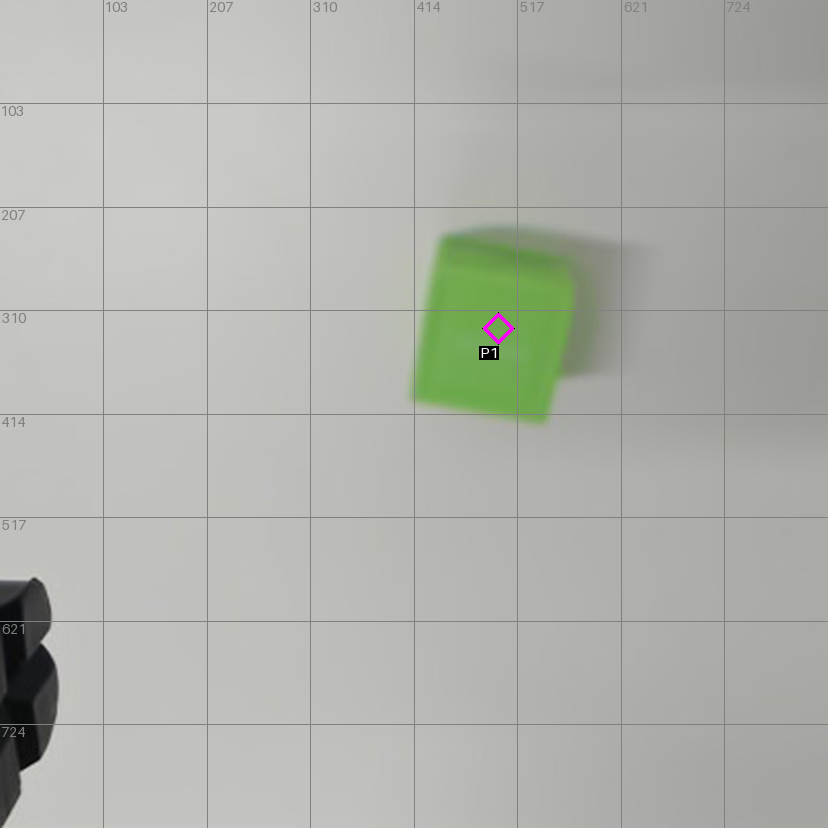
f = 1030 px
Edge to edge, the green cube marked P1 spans 54mm.
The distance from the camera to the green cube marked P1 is 381mm.
